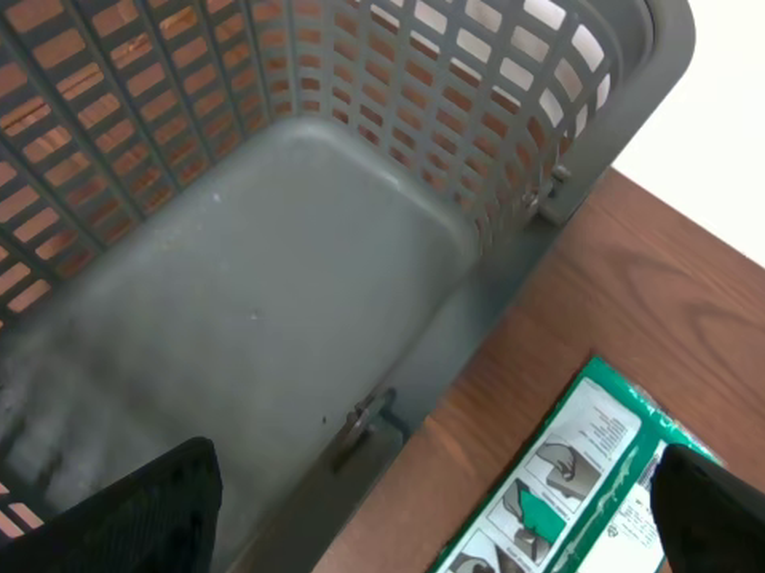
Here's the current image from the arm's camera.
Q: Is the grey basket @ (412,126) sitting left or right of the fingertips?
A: The side of the gripper that the grey basket @ (412,126) is on is the left.
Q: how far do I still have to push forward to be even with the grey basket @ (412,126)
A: The remaining forward travel before the fingers are even with the grey basket @ (412,126) is 38.0 centimeters.
